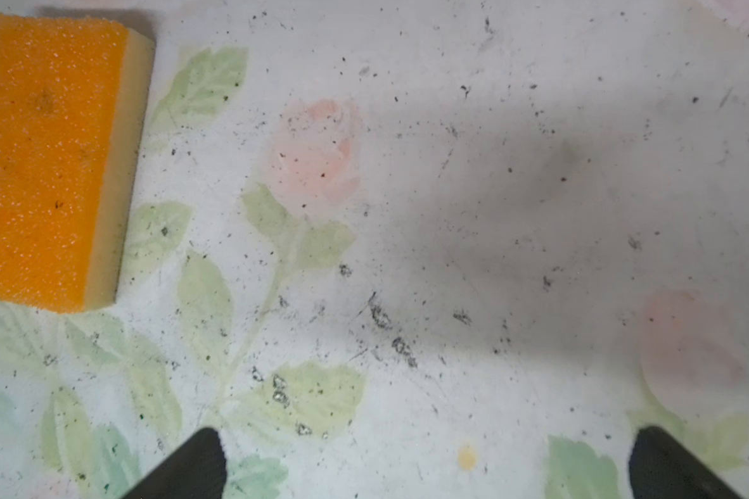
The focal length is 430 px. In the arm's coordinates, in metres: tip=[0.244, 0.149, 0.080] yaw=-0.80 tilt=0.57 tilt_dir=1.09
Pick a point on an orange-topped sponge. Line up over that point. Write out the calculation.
Orange-topped sponge: pixel (61, 84)
Where the gripper would land: (459, 360)
Offset right in the image ≈ -0.166 m
Offset up in the image ≈ 0.106 m
Image right, in the arm's axes = (cos(yaw), sin(yaw)) = (cos(-0.80), sin(-0.80)) = (0.697, -0.717)
Image up, in the arm's axes = (-sin(yaw), cos(yaw)) = (0.717, 0.697)
Move = offset right × image right + offset up × image up = -0.166 × (0.697, -0.717) + 0.106 × (0.717, 0.697) = (-0.040, 0.193) m
Target = tip + move = (0.244, 0.149) + (-0.040, 0.193) = (0.204, 0.342) m
Distance to move = √((-0.040)² + 0.193²) = 0.197 m
Lined up before moving (within 0.02 m)? 0.197 ≥ 0.02, so no
